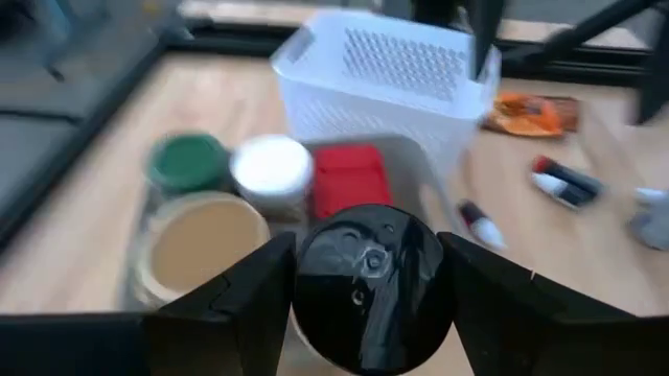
- Report fingertip-to-white-capped jar located at (271,166) range. Answer in cm. Roughly is fine.
- 10 centimeters
- After a 20 centimeters push forward along its pointing axis, is the end effector still shy of the white perforated basket located at (392,68)?
- Yes
- How far does the TCP still need to travel forward to reach the level of the red packet located at (350,180)? Answer in cm. Roughly is fine.
- 11 centimeters
- Am I to the right of the brown-lidded jar located at (204,245), meaning I should slide left?
- Yes
- How far ahead of the fingertips is the brown-lidded jar located at (204,245), measured along the gripper's pointing direction? Answer in cm. Roughly is fine.
- 4 centimeters
- sideways and vertical correction to aim the gripper at the green-lidded jar located at (187,165)? Answer in cm. Roughly is fine.
- Left 10 centimeters; up 0 centimeters
- gripper axis vs the white perforated basket located at (392,68): inside 5 centimeters?
- No
- what's the forward distance to the green-lidded jar located at (187,165) from the fingertips along the tool axis
Answer in cm. Roughly is fine.
- 9 centimeters
